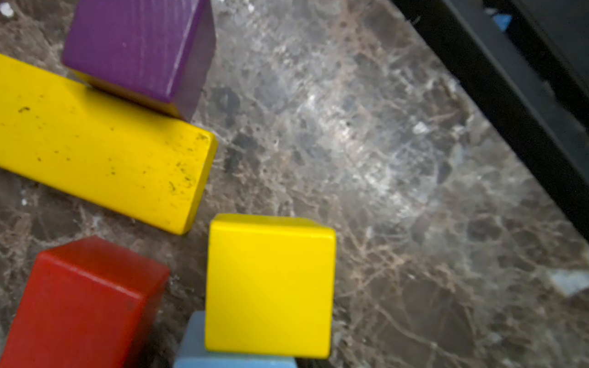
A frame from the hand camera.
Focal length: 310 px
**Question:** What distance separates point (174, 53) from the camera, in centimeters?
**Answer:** Somewhere near 7.0 cm.

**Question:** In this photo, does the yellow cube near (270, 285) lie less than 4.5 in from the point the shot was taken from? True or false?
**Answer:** True

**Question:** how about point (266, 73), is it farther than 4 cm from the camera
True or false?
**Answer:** True

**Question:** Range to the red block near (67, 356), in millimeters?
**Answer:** About 64 mm.

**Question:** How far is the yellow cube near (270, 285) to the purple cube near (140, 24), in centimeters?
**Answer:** Approximately 6.6 cm.

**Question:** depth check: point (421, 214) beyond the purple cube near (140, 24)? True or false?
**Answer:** True

